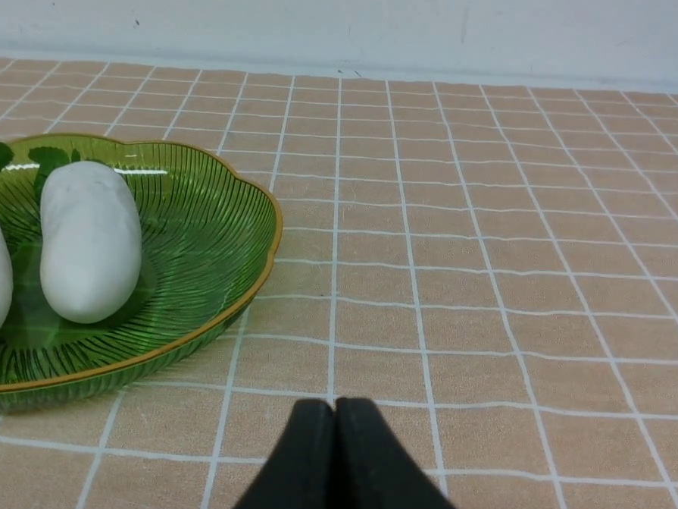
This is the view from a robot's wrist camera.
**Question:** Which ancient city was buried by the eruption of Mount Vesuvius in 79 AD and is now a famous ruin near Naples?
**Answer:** It was Pompeii.

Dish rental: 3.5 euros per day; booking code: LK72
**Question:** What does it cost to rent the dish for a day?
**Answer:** 3.5 euros

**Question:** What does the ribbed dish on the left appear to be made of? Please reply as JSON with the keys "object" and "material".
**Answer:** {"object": "ribbed dish", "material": "glass"}

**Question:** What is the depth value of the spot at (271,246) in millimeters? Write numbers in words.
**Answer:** Three hundred sixty millimetres

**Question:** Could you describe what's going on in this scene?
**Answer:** A green dish with a gold-coloured wavy rim sits on the left, holding smooth, pale, rounded objects with some dark green leafy bits behind them. The rest of the view is mostly a tan surface crossed by white grid lines, with a pale wall behind it. A dark gripper reaches in from the bottom edge.

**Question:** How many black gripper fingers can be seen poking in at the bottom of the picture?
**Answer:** Two

